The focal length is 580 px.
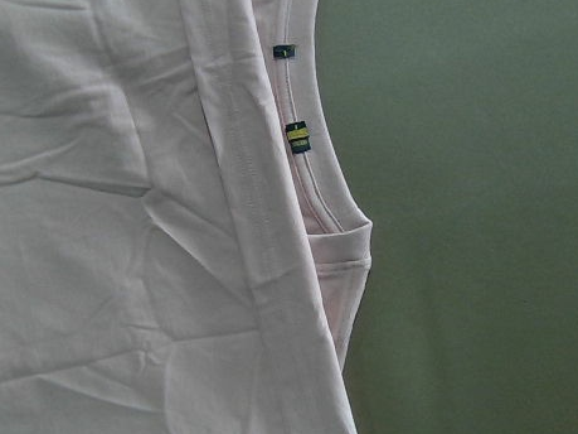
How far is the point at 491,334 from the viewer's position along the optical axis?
0.305 meters

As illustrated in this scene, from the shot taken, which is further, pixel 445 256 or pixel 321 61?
pixel 321 61

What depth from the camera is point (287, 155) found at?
0.330m

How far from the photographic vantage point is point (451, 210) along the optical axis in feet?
1.034

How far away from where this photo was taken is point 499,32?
0.319 meters

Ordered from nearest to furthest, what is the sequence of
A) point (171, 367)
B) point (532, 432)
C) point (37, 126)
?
1. point (532, 432)
2. point (171, 367)
3. point (37, 126)

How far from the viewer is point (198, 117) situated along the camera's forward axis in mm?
342

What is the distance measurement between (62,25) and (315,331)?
0.238 meters

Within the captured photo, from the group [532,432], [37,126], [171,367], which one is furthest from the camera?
[37,126]

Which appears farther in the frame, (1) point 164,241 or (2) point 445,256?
(1) point 164,241

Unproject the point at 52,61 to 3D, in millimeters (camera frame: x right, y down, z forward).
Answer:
(-142, -94, 361)

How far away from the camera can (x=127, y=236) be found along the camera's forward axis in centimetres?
34.4

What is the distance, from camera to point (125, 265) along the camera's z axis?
342mm

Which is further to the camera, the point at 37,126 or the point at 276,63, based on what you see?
the point at 37,126

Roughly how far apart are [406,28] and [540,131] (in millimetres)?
94

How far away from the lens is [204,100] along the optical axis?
33.9 cm

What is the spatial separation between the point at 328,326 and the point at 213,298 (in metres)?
0.067

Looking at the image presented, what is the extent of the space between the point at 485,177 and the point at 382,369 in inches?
4.67

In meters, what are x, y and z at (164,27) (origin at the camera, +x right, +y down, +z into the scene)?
(-0.073, -0.111, 0.350)

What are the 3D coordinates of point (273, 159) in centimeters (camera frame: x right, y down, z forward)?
(-0.8, -3.2, 32.7)

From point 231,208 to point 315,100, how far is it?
7.8cm

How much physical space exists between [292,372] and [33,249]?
6.74 inches

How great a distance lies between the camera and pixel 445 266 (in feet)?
1.027
